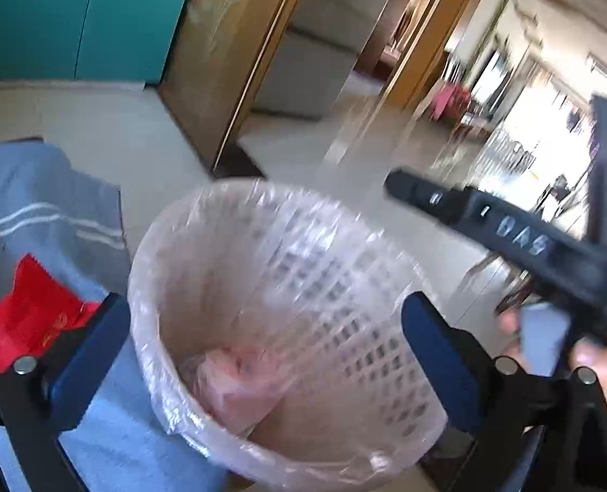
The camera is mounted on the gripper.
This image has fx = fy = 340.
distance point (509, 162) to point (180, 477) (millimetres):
5139
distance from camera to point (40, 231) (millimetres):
204
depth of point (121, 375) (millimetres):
179
